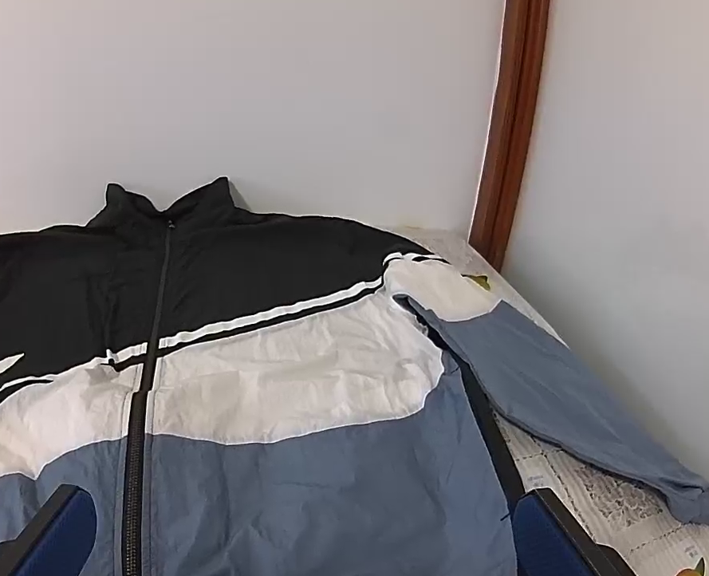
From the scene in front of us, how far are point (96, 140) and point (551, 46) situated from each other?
77.5cm

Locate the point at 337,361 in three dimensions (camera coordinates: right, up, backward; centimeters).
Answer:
(-1.6, -7.3, -49.0)

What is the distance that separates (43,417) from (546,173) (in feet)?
2.685

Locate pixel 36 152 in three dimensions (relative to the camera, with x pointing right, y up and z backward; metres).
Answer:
(-0.476, 0.223, -0.627)

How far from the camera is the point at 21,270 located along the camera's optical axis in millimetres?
542

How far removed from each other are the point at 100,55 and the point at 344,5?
375 mm

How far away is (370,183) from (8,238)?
582 mm

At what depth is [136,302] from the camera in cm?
53.3

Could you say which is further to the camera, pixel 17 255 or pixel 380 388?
pixel 17 255

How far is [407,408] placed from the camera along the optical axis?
43.9 cm

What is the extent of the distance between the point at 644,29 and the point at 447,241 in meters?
0.487

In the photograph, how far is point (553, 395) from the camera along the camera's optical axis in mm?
482

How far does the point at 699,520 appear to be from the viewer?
0.343 m

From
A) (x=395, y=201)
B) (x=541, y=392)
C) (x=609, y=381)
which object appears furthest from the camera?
(x=395, y=201)

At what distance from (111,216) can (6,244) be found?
164 mm

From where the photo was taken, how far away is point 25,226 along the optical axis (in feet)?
2.186

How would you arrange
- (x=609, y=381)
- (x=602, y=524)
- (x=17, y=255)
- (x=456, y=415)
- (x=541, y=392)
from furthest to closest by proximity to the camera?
(x=609, y=381) > (x=17, y=255) > (x=541, y=392) > (x=456, y=415) > (x=602, y=524)

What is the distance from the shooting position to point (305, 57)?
705 millimetres

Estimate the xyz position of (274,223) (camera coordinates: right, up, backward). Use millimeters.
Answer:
(-115, 95, -717)

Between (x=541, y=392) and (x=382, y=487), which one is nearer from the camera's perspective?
(x=382, y=487)

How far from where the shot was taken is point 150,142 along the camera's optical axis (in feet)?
2.248

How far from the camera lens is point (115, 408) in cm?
35.1

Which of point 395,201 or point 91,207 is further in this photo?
point 395,201
